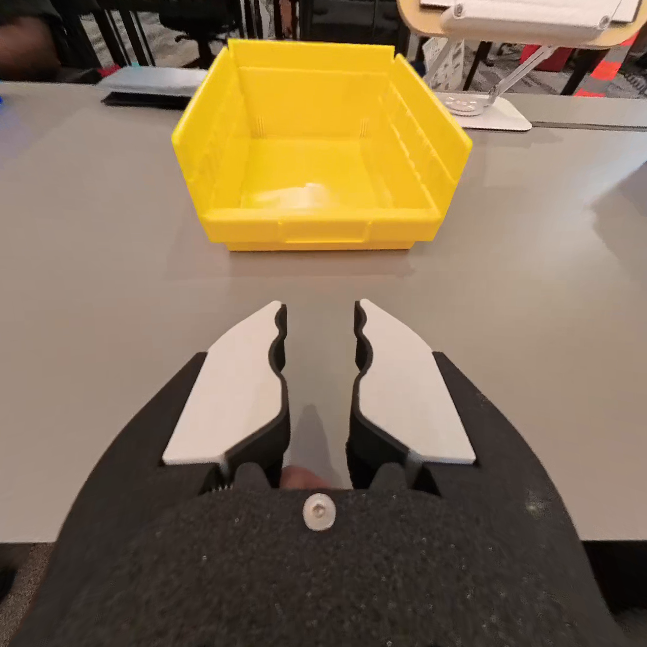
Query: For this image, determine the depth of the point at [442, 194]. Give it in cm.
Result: 23
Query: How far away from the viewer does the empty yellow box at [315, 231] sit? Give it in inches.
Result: 9
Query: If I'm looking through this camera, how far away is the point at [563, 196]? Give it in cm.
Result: 36
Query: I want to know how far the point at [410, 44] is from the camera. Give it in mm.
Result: 2688
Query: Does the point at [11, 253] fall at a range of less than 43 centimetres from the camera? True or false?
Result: true
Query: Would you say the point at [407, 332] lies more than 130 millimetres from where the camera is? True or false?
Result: false
